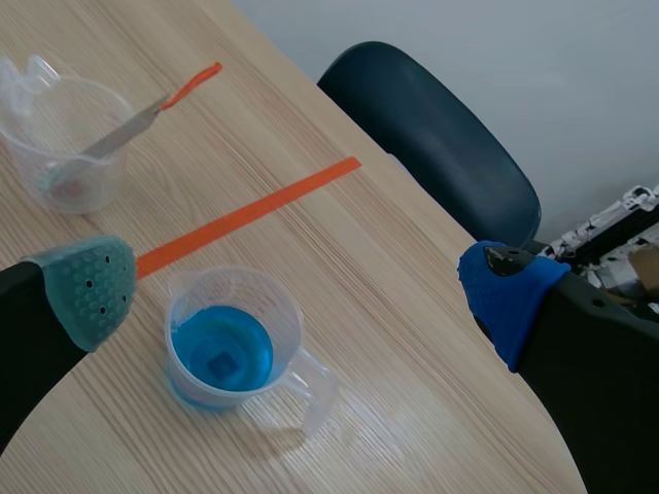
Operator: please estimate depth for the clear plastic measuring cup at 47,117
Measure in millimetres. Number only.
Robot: 348
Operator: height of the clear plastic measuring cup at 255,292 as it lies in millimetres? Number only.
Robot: 81
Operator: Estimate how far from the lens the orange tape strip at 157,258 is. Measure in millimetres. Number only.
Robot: 366
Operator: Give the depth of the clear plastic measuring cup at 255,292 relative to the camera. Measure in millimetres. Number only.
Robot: 316
